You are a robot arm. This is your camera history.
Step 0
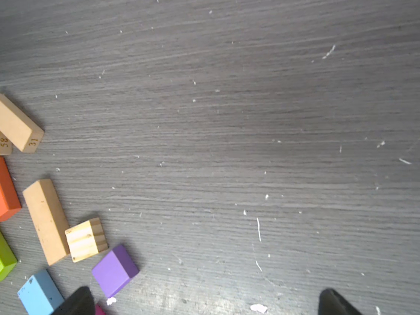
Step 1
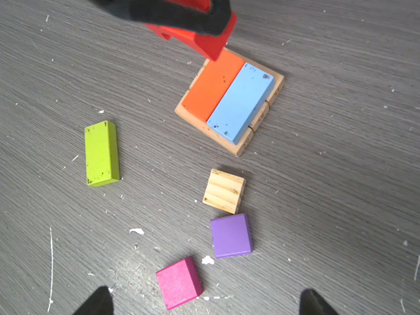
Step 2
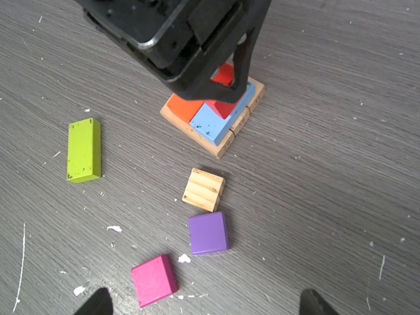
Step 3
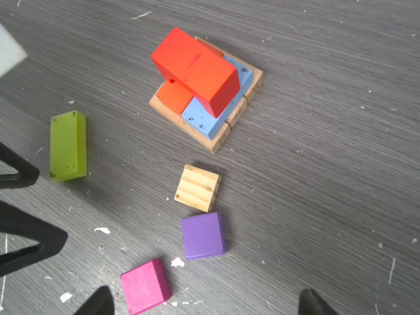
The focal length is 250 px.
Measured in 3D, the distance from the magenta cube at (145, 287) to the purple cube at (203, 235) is 5.7 cm.
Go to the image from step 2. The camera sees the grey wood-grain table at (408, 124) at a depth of 21.1 cm.
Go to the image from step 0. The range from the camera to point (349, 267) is 18.0 cm.
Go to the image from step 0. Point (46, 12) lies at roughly 26.8 cm from the camera.
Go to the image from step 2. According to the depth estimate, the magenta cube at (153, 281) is 20.9 cm from the camera.
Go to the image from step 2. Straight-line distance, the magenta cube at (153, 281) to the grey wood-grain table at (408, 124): 24.3 cm.
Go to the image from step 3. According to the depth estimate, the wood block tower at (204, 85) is 17.0 cm from the camera.
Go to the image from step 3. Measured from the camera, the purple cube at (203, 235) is 19.2 cm away.
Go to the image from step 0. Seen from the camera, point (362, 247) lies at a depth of 17.8 cm.
